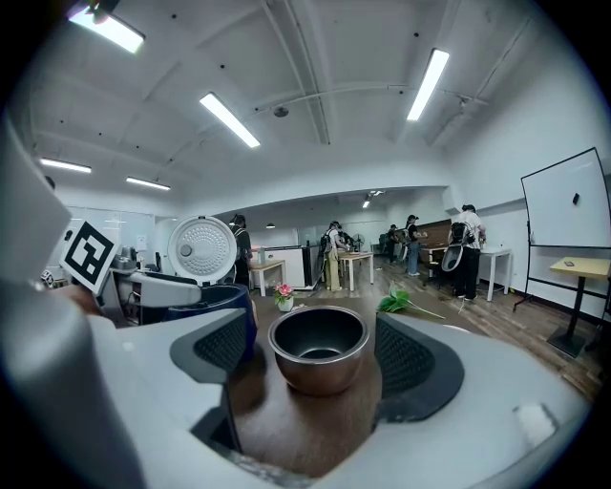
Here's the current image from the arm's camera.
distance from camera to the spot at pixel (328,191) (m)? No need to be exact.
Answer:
3.0
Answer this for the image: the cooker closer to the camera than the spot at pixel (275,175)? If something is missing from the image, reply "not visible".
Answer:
Yes.
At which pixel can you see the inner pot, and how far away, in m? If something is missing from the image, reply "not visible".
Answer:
(319,348), 0.4 meters
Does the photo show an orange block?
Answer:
No.
